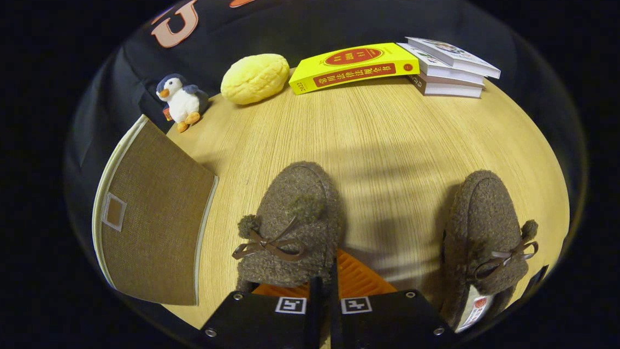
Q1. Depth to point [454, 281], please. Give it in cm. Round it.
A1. 8 cm

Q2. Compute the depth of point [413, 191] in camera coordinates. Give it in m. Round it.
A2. 0.18 m

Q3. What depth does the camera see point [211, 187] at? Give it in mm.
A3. 272 mm

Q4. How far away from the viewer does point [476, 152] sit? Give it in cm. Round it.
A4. 17 cm

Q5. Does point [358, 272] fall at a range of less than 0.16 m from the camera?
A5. Yes

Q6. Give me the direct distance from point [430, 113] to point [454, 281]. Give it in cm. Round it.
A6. 28 cm

